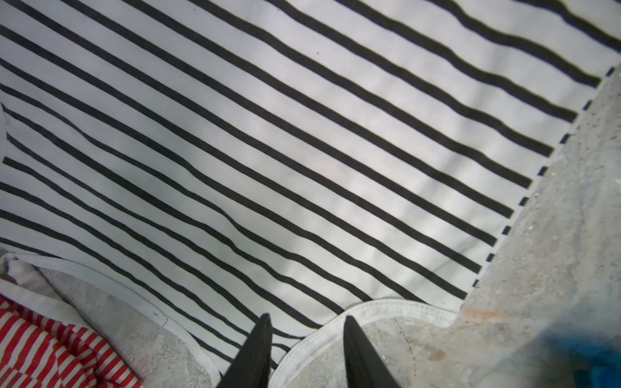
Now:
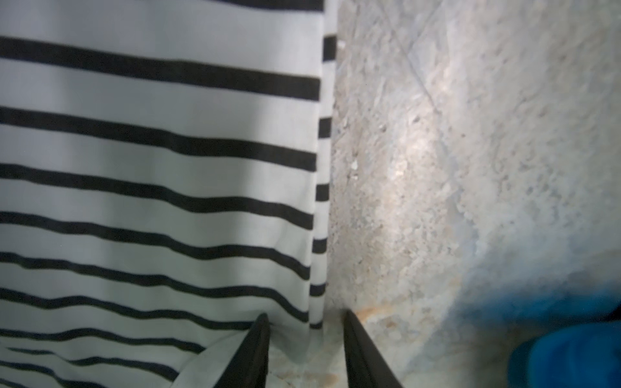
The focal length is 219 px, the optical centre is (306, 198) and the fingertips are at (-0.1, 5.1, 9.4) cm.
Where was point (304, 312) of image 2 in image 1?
[464, 293]
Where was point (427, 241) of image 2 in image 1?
[547, 284]
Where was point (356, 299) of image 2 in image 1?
[489, 303]
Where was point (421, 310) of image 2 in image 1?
[524, 326]
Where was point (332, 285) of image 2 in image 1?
[481, 289]
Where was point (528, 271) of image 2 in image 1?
[594, 324]
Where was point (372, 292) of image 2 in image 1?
[501, 302]
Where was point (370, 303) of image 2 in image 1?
[496, 309]
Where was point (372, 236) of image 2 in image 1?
[519, 268]
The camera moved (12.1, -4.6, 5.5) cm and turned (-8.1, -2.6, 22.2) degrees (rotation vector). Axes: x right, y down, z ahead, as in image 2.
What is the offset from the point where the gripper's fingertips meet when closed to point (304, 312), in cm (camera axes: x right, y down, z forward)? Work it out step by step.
In image 1: (464, 293)
Lens distortion: small
Corrected for the turn = (464, 293) rotated by (8.1, 2.6, -22.2) degrees = (493, 194)
Disparity in x = 493 − 304 = 189 px
Pixels from centre = 493 − 306 = 187 px
Depth = (focal length × move right − pixels from centre × move ahead) / disparity = (219 × 12.1 − 187 × 5.5) / 189 = (2649.9 − 1028.5) / 189 = 1621.4 / 189 = 8.6 cm
Right of the camera ≈ -0.1 cm
Down from the camera ≈ 4.2 cm
From the fingertips = (right, down, depth) − fingertips = (-0.1, 4.2, 8.6) − (-0.1, 5.1, 9.4) = (0.0, -0.9, -0.8) cm
Is that point where the fingertips would close? maybe
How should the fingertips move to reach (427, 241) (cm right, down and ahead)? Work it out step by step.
In image 1: (547, 284)
Lens distortion: small
Corrected for the turn = (547, 284) rotated by (8.1, 2.6, -22.2) degrees = (576, 153)
Disparity in x = 576 − 427 = 149 px
Pixels from centre = 576 − 306 = 270 px
Depth = (focal length × move right − pixels from centre × move ahead) / disparity = (219 × 12.1 − 270 × 5.5) / 149 = (2649.9 − 1485) / 149 = 1164.9 / 149 = 7.8 cm
Right of the camera = (x − centre x) × depth / focal length = (427 − 306) × 7.8 / 219 = 4.3 cm
Down from the camera = (y − centre y) × depth / focal length = (241 − 198) × 7.8 / 219 = 1.5 cm
From the fingertips = (right, down, depth) − fingertips = (4.3, 1.5, 7.8) − (-0.1, 5.1, 9.4) = (4.4, -3.6, -1.6) cm
Is that point where the fingertips would close? no
